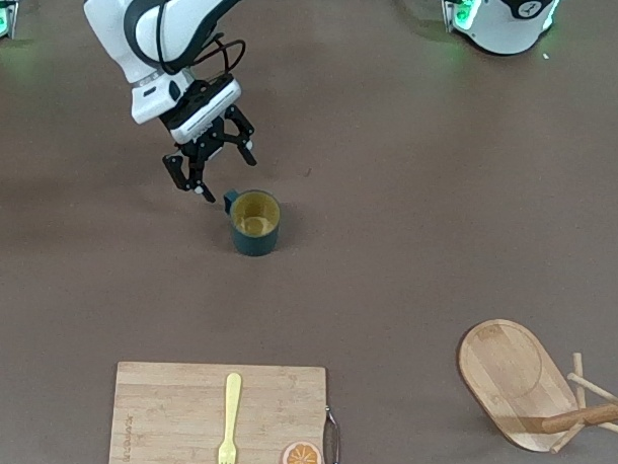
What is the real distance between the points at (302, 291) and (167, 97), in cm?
40.4
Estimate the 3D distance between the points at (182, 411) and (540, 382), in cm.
55.9
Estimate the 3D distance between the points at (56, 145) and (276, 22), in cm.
48.6
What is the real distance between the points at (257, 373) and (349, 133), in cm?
47.8
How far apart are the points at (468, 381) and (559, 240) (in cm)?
30.7
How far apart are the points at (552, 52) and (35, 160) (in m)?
0.99
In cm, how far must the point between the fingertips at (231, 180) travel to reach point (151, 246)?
19.0
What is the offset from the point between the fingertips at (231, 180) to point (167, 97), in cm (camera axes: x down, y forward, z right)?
-9.1, -17.2, -8.7
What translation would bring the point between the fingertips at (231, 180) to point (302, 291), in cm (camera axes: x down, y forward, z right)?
17.9, 4.6, 11.9
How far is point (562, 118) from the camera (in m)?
1.23
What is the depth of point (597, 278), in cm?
111.8
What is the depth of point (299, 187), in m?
1.18
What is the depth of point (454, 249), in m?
1.14
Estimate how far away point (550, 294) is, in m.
1.10
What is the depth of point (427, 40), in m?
1.30
